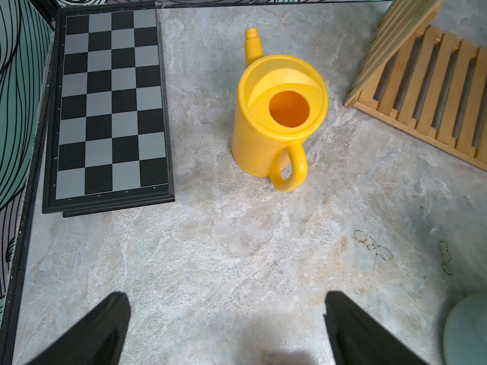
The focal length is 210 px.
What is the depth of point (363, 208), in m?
0.30
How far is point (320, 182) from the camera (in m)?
0.31
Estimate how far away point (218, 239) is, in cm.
29.0
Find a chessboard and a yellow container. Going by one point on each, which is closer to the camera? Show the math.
Chessboard: at (109, 146), depth ~ 28.0 cm
Yellow container: at (281, 108), depth ~ 22.9 cm
Comparison: 22.9 < 28.0
Answer: yellow container
